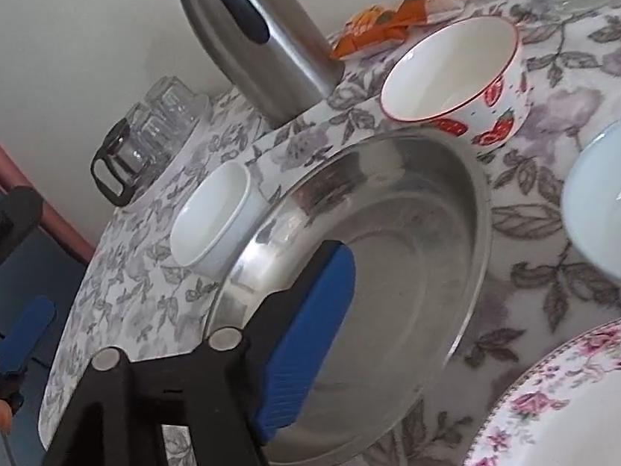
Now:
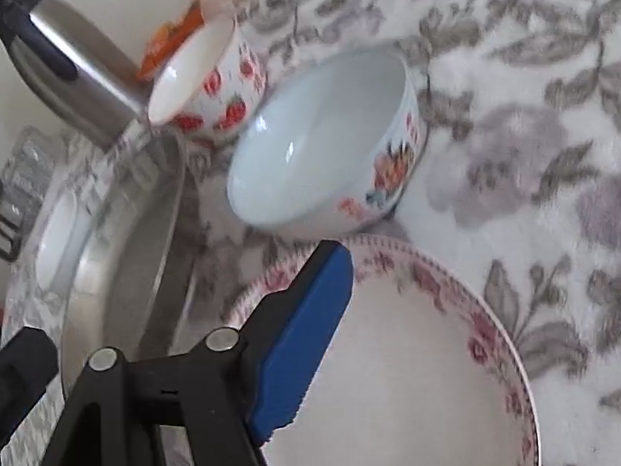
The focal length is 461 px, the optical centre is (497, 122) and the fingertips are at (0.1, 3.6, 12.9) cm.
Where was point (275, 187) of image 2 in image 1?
[604, 228]
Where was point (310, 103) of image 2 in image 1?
out of view
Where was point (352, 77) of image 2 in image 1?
out of view
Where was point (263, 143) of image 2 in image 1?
[596, 175]
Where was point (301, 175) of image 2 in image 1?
out of view
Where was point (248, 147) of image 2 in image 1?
[581, 177]
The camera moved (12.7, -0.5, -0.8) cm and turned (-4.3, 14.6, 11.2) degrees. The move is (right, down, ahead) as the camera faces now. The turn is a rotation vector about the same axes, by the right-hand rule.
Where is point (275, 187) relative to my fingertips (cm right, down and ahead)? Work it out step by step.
Match in image 1: (604, 228)
Lens distortion: too large to triangulate
Depth by eye ≈ 23.4 cm
Right of the camera ≈ -12.4 cm
Down from the camera ≈ 3.6 cm
Offset = (right, down, depth) − fingertips = (-12.4, 3.6, 23.4) − (0.1, 3.6, 12.9) = (-12.5, 0.0, 10.5) cm
Is that point where the fingertips would close? no
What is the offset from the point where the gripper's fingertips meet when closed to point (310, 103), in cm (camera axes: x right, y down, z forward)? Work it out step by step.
Match in image 1: out of view, so can't triangulate
Depth by eye ≈ 25.2 cm
Right of the camera ≈ -10.9 cm
Down from the camera ≈ -1.1 cm
Offset = (right, down, depth) − fingertips = (-10.9, -1.1, 25.2) − (0.1, 3.6, 12.9) = (-11.0, -4.7, 12.3) cm
Is that point where the fingertips would close? no
